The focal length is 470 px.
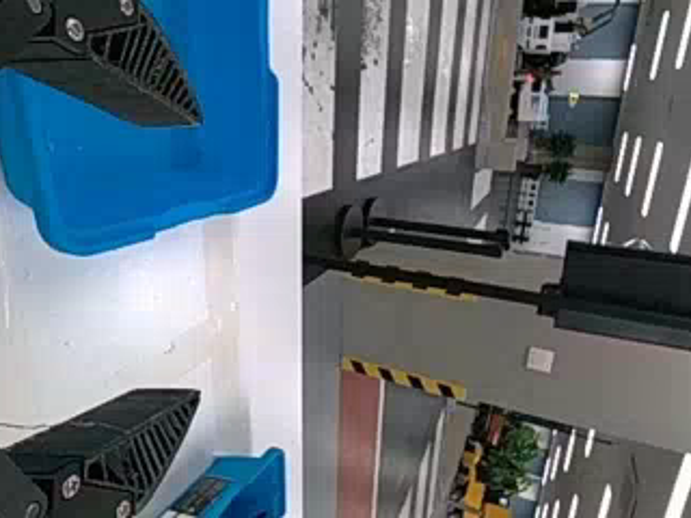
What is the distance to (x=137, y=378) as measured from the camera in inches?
17.57

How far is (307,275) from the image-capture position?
2376mm

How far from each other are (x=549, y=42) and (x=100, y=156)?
9.548 meters

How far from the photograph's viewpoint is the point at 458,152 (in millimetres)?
5391

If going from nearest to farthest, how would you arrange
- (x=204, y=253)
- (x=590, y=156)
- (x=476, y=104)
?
(x=204, y=253) → (x=476, y=104) → (x=590, y=156)

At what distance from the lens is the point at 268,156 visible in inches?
17.92

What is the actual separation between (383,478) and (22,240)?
4659 mm

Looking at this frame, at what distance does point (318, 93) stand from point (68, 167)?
1957 millimetres

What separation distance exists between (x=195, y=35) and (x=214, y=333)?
1.019 ft

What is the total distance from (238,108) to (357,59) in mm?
2271

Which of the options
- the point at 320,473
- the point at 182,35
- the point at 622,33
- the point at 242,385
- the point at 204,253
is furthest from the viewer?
the point at 622,33

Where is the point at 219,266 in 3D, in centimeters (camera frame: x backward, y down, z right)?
(-53.0, 0.8, -14.0)

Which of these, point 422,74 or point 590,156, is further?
point 590,156

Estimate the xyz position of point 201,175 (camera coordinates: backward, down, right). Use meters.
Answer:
(-0.448, -0.079, -0.135)

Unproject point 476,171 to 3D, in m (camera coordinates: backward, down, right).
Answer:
(-6.654, -1.266, 1.891)

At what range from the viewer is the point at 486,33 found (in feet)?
18.964

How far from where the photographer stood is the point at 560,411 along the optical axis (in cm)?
244.5

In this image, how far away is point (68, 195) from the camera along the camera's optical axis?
338 mm

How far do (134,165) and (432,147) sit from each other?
4074 mm

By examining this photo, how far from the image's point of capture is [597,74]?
35.541 feet

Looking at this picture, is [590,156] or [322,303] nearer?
[322,303]

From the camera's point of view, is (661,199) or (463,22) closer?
(463,22)

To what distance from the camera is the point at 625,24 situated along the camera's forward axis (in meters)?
10.289
